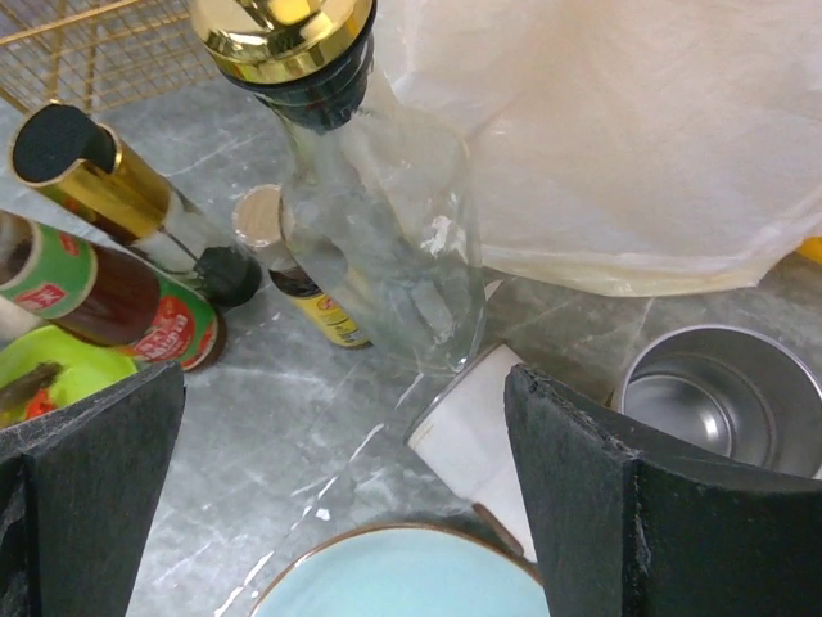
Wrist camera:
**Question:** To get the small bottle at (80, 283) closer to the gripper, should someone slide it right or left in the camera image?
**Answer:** Right.

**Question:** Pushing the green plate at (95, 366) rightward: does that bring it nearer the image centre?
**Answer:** Yes.

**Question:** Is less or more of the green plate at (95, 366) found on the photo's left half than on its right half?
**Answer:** More.

